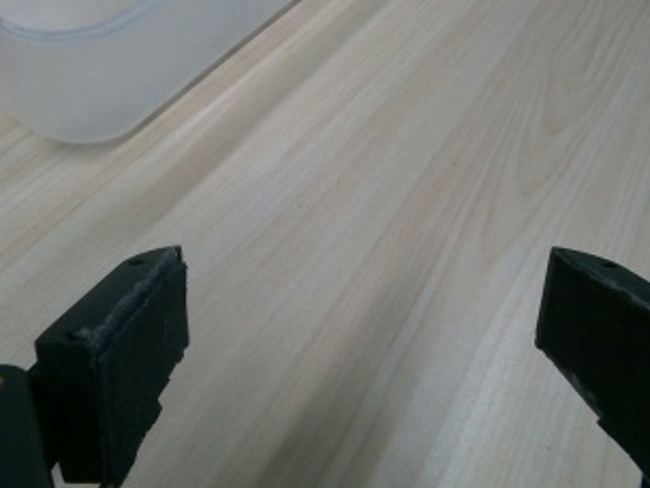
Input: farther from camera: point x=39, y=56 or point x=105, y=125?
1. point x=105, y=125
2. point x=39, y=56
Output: 1
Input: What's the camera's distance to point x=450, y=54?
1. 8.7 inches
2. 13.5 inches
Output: 1
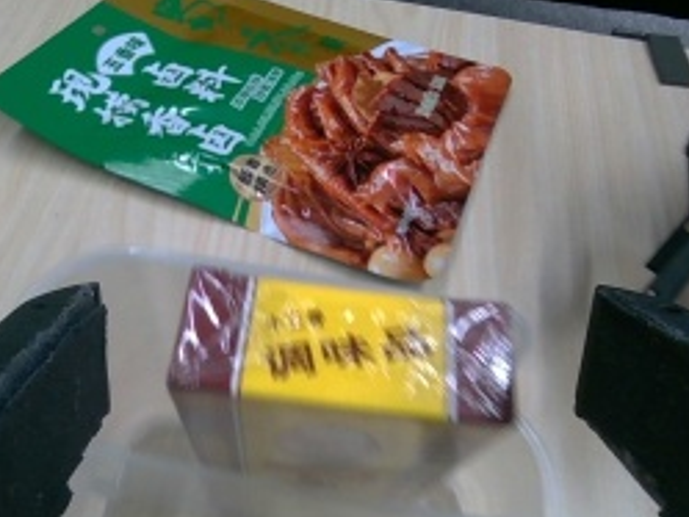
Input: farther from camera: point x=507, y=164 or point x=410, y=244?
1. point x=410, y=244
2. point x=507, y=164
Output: 2
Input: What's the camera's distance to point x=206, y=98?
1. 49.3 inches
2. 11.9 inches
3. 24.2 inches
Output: 2
